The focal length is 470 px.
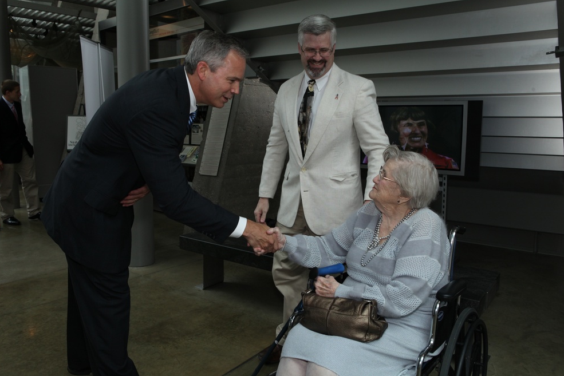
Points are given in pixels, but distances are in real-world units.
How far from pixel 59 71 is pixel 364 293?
23.4 feet

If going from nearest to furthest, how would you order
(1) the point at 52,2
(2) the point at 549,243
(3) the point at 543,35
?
(3) the point at 543,35 → (2) the point at 549,243 → (1) the point at 52,2

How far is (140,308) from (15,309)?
892 millimetres

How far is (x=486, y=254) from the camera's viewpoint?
4882mm

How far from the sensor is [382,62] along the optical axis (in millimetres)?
3949

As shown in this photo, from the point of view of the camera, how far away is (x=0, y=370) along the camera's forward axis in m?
2.60

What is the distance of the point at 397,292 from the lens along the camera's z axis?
171cm

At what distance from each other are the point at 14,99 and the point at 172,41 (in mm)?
2352

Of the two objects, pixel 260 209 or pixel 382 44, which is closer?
pixel 260 209

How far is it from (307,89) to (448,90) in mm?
1964

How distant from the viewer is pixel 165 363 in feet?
8.80

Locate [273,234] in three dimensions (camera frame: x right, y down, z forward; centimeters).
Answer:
(-3, 20, 205)

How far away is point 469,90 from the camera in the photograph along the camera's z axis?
153 inches

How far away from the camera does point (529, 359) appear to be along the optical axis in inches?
109

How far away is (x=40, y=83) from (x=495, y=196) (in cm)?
651

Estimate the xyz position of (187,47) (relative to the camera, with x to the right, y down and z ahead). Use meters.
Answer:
(-1.33, -1.98, 6.67)

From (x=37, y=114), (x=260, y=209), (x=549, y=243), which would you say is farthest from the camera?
(x=37, y=114)

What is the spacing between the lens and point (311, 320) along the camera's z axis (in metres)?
1.80

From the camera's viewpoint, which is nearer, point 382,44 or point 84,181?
point 84,181

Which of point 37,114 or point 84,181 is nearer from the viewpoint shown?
point 84,181

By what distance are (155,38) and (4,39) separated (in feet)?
7.05

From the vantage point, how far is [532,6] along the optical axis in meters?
3.08

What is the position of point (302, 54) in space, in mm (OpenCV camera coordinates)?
(104, -672, 2384)
